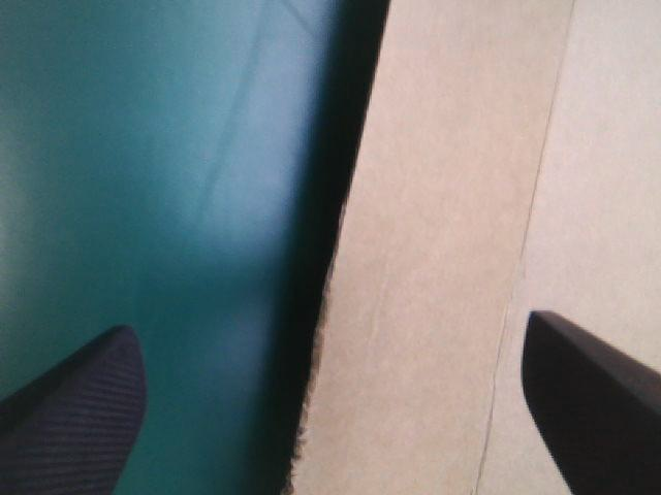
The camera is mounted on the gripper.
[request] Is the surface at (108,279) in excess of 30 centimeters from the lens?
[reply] no
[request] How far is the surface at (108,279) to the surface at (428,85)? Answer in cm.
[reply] ~13.0 centimeters
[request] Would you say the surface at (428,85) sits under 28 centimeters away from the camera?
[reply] yes
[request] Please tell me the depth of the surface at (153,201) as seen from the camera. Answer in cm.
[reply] ~17.4 centimeters
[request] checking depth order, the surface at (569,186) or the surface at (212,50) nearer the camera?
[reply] the surface at (212,50)
